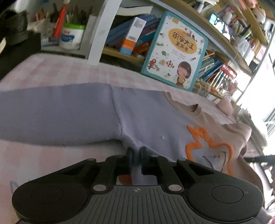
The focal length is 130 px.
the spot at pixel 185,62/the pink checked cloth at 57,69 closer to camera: The pink checked cloth at 57,69.
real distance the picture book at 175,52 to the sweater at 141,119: 36.1 cm.
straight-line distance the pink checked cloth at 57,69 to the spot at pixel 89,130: 21.6 cm.
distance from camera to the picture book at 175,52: 43.1 cm.
